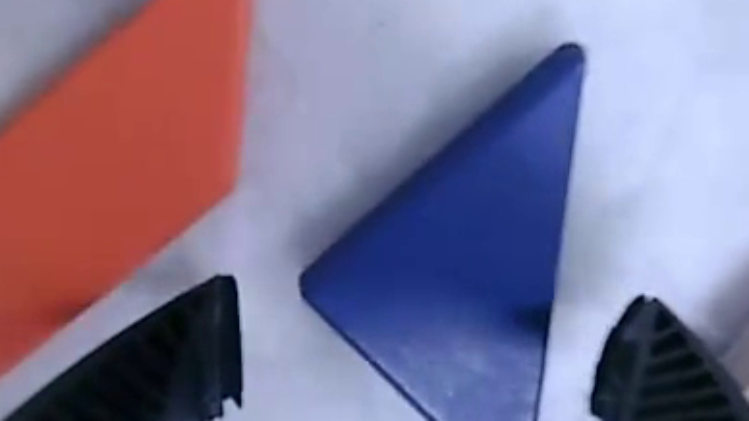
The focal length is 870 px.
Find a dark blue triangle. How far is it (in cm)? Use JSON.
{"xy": [470, 275], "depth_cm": 12.2}
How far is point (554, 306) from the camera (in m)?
0.13
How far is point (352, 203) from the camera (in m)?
0.13
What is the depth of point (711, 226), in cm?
12.5
